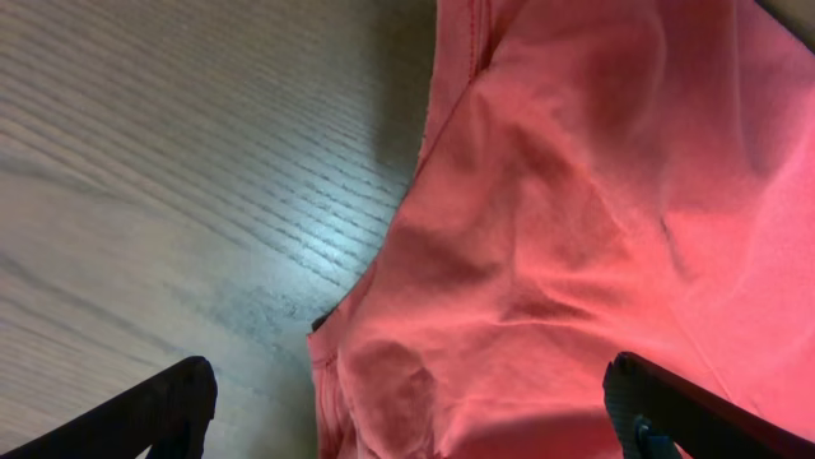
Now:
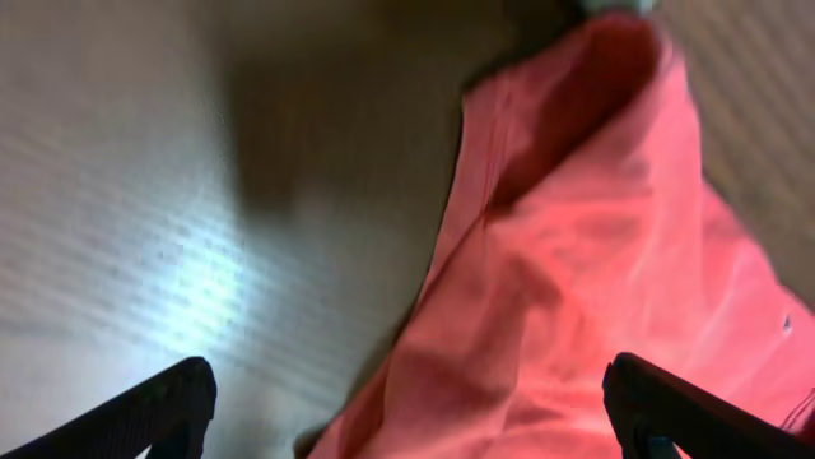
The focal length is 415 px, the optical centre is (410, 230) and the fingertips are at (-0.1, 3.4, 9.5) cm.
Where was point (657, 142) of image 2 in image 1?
out of view
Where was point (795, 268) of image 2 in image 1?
out of view
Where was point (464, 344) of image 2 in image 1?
[456, 220]
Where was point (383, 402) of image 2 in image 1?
[376, 274]
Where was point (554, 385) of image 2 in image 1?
[561, 269]
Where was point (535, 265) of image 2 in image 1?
[532, 131]
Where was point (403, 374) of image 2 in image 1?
[392, 248]
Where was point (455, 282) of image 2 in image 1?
[444, 154]
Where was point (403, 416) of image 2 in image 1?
[387, 284]
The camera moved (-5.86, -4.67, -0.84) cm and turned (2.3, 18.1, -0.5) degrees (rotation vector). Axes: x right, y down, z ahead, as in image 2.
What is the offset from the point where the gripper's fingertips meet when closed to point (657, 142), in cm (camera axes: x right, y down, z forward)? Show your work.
In image 1: out of view, so can't triangulate
Estimated depth ≈ 16.0 cm
Right of the camera = (x - centre x) · depth / focal length = (657 - 410) · 16.0 / 415 = 9.5 cm
Down from the camera = (y - centre y) · depth / focal length = (142 - 230) · 16.0 / 415 = -3.4 cm
From the fingertips = (right, down, depth) - fingertips = (9.5, -3.4, 16.0) - (-0.1, 3.4, 9.5) = (9.6, -6.8, 6.5) cm
Between the fingers? no
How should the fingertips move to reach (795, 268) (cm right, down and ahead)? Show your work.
In image 1: out of view, so can't triangulate
Estimated depth ≈ 23.9 cm
Right of the camera ≈ 22.5 cm
Down from the camera ≈ 2.2 cm
From the fingertips = (right, down, depth) - fingertips = (22.5, 2.2, 23.9) - (-0.1, 3.4, 9.5) = (22.6, -1.2, 14.4) cm
Between the fingers? no
